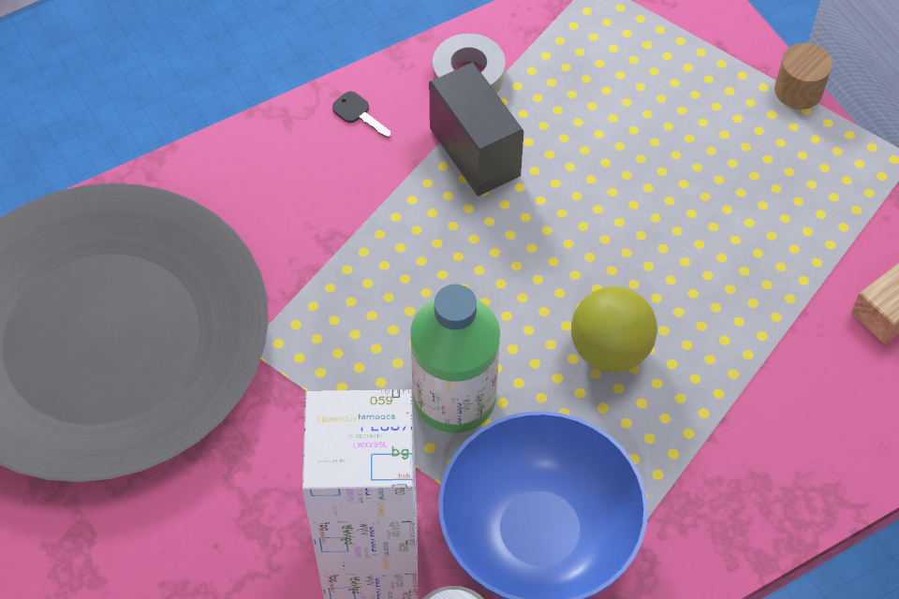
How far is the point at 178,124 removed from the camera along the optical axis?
98.52 inches

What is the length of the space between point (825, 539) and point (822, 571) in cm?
100.0

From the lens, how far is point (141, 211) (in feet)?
4.24

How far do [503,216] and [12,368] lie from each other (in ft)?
1.36

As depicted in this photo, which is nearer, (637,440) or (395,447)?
(395,447)

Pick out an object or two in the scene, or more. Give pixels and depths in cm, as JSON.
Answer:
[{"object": "key", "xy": [357, 111], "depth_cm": 136.3}, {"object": "cylinder", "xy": [803, 76], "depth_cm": 133.7}]

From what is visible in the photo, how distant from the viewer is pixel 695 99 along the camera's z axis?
1373 millimetres

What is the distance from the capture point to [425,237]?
129.9 cm

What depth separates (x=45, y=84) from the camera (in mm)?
2544

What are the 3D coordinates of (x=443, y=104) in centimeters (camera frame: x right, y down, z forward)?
(-0.5, -16.1, 129.2)

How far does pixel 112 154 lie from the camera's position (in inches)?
97.34

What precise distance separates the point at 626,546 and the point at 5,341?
1.689 ft

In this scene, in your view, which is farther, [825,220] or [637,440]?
[825,220]

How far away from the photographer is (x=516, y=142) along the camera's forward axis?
1283 millimetres

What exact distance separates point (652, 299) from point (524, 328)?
0.11m

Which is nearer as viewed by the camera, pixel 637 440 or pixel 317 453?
pixel 317 453

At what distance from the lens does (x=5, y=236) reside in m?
1.28

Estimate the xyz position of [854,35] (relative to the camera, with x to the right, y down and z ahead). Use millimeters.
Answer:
(450, -294, 1744)
